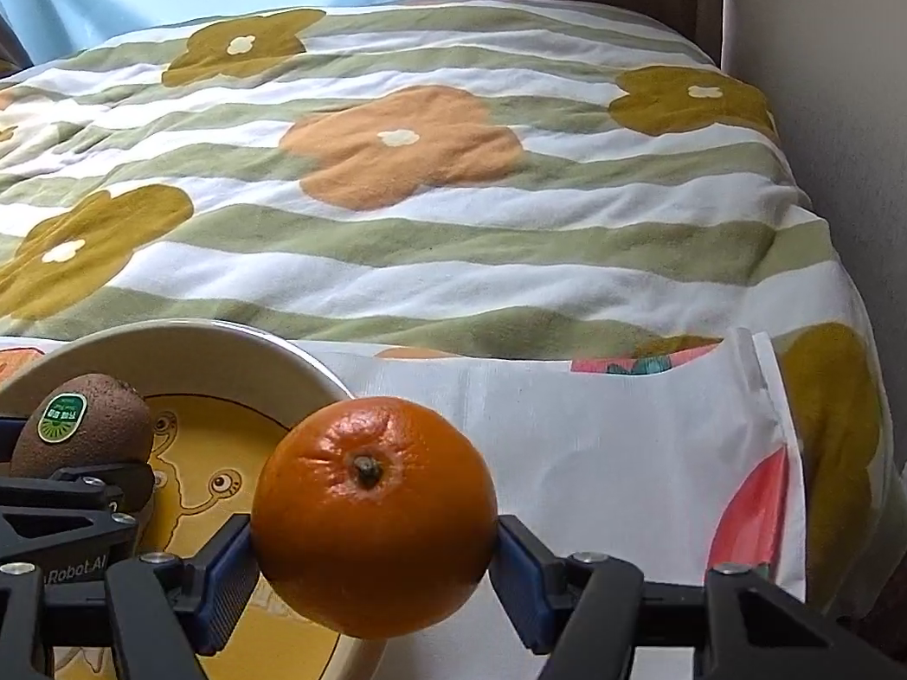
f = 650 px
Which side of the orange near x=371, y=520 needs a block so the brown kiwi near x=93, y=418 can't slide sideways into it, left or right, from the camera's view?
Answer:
left
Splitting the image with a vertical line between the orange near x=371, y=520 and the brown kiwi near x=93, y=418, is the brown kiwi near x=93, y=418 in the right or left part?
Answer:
left
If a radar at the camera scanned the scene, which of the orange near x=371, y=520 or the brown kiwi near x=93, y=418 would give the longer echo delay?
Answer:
the brown kiwi
